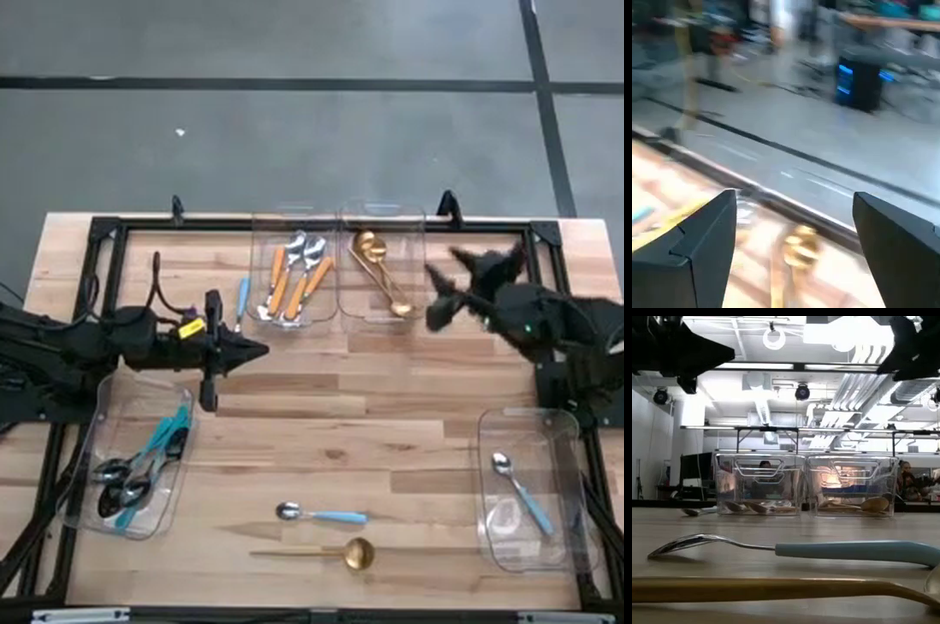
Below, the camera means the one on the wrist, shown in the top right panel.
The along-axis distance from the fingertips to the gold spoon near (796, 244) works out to 9.0 in.
